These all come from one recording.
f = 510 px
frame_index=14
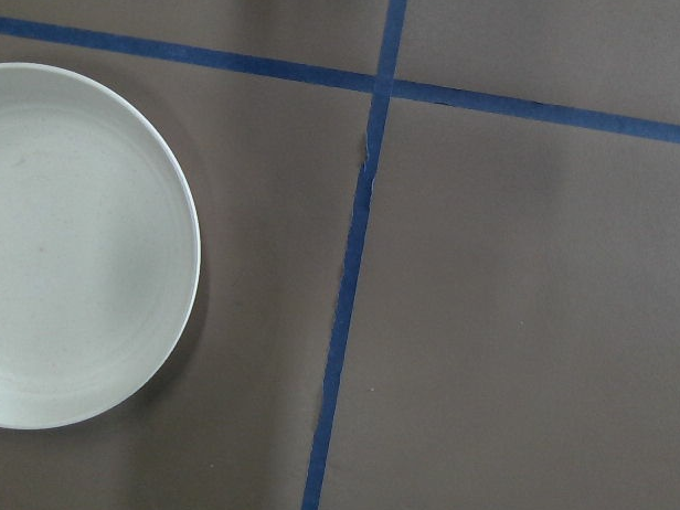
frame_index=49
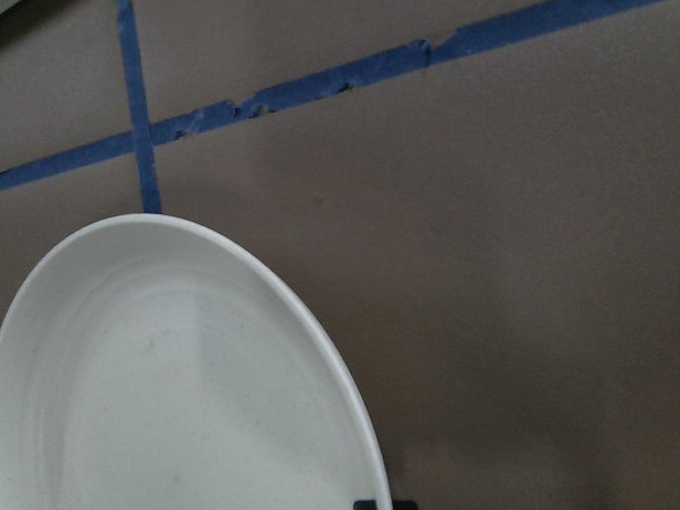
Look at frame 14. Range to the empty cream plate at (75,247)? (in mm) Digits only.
305
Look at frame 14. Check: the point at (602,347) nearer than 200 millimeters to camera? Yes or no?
No.
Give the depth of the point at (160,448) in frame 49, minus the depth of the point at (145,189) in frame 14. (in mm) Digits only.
-84
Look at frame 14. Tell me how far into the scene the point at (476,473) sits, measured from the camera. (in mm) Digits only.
308
